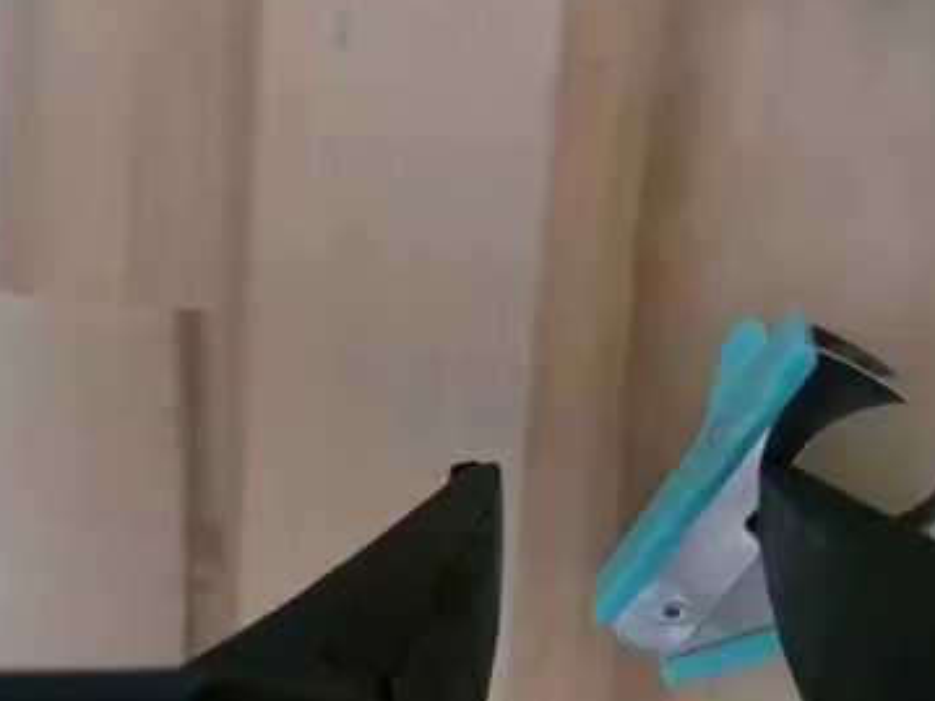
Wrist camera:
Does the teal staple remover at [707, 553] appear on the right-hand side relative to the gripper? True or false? True.
